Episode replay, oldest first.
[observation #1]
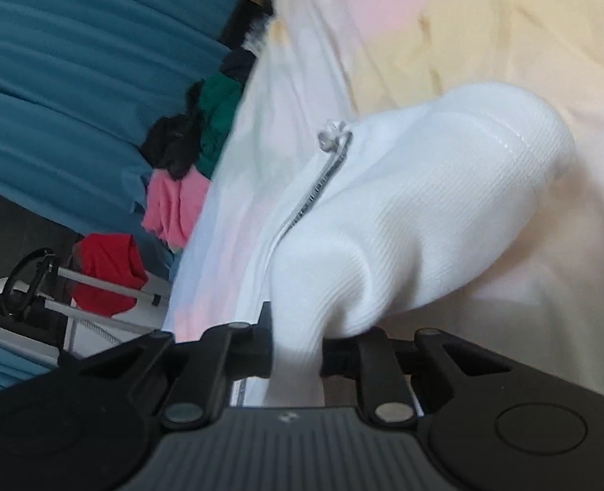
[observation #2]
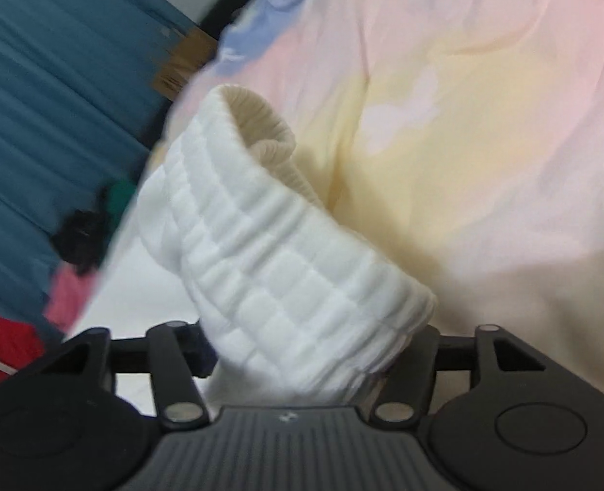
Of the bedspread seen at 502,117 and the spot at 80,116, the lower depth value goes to the bedspread seen at 502,117.
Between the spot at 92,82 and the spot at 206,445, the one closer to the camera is the spot at 206,445.
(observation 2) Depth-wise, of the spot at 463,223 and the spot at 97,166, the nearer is the spot at 463,223.
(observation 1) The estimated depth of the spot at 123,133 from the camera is 1214 millimeters.
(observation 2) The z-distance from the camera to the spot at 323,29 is 302 millimeters.
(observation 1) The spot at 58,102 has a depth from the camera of 1068 millimeters.
